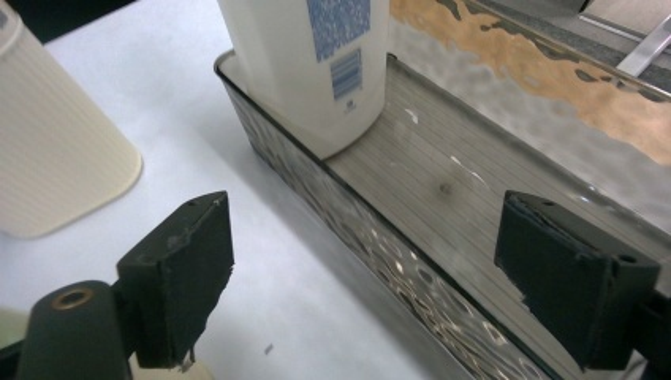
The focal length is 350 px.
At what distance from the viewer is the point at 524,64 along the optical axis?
213 mm

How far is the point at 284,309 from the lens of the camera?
20.1cm

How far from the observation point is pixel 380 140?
0.259m

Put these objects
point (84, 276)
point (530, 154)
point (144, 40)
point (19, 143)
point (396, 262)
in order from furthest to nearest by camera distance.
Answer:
1. point (144, 40)
2. point (530, 154)
3. point (84, 276)
4. point (19, 143)
5. point (396, 262)

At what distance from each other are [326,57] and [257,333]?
157 millimetres

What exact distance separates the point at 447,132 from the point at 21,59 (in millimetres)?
253

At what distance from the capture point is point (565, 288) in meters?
0.072

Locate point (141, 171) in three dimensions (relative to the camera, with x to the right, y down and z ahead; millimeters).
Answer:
(-146, -13, 259)

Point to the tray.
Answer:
(333, 214)

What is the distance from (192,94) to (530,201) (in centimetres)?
28.7

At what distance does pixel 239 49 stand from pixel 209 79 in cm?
15.1

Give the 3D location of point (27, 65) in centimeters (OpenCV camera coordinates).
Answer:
(-15.0, -6.1, 16.8)

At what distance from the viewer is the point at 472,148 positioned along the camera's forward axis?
249mm

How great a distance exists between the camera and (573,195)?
0.738 feet

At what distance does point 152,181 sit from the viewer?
254 millimetres

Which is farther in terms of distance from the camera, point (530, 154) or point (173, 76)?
point (173, 76)

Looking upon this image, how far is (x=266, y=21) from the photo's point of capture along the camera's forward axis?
152mm

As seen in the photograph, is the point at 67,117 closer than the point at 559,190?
Yes
